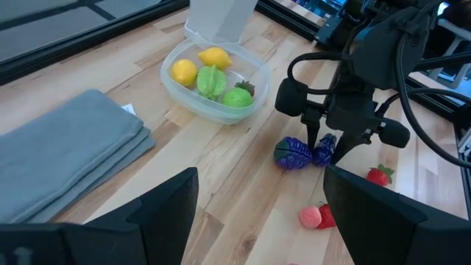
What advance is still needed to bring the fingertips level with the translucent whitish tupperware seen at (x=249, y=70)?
Approx. 42.2 centimeters.

